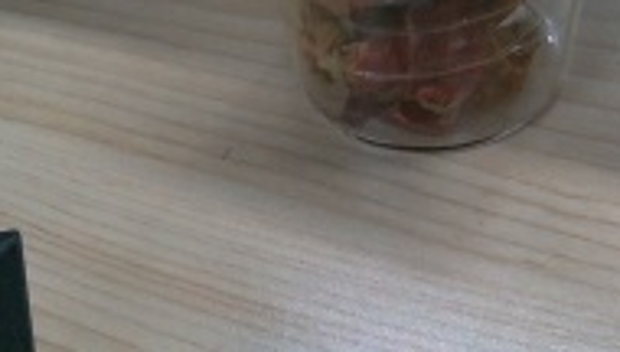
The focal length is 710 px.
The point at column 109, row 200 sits 5.9 inches from the camera.
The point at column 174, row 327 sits 5.1 inches from the camera.
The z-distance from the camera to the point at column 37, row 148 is 6.4 inches.
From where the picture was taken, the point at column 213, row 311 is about 5.1 inches away.
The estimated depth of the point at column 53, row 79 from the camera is 7.0 inches.
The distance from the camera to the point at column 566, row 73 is 6.1 inches.
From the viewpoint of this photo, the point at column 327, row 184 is 5.8 inches away.
